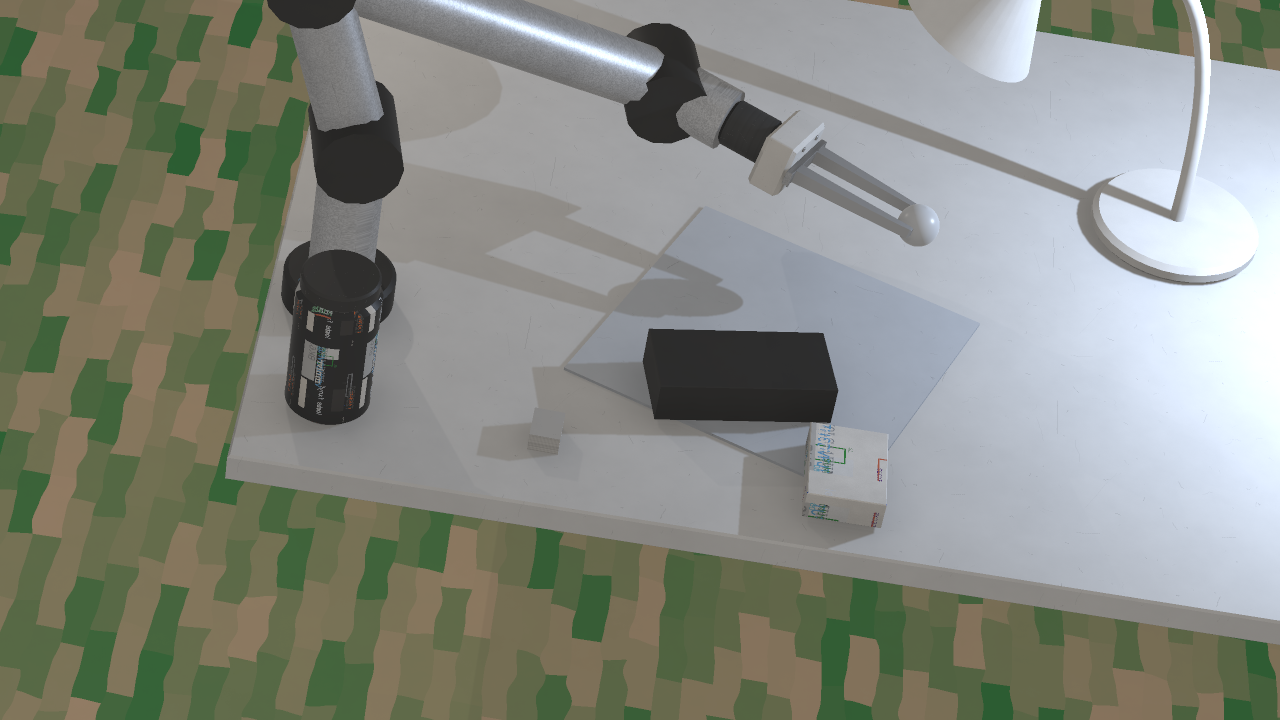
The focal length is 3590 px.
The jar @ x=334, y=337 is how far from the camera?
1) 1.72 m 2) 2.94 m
2)
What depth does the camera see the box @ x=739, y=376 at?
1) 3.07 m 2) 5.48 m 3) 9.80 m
1)
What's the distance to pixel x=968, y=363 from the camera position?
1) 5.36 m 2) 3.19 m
2)
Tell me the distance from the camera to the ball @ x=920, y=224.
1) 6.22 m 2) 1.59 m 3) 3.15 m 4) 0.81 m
3)
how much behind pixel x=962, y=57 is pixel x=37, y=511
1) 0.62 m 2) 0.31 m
1)
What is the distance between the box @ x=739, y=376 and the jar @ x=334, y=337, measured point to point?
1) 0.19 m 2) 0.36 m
2)
